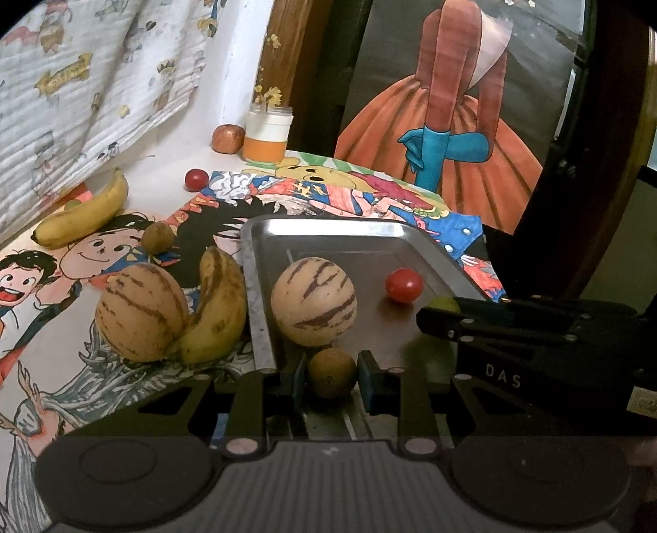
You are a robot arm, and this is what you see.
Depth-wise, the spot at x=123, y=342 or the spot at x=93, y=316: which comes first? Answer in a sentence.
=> The nearer to the camera, of the spot at x=123, y=342 and the spot at x=93, y=316, is the spot at x=123, y=342.
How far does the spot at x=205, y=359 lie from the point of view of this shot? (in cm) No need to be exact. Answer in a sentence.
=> Looking through the camera, the spot at x=205, y=359 is about 14 cm away.
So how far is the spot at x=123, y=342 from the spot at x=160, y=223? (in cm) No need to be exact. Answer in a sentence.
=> The segment joining the spot at x=123, y=342 and the spot at x=160, y=223 has a length of 14 cm.
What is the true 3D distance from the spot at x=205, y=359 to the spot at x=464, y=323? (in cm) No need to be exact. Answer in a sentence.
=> The real-world distance between the spot at x=205, y=359 and the spot at x=464, y=323 is approximately 14 cm.
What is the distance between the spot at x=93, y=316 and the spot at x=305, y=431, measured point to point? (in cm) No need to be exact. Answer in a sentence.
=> A string stretched from the spot at x=93, y=316 to the spot at x=305, y=431 would measure 15 cm.
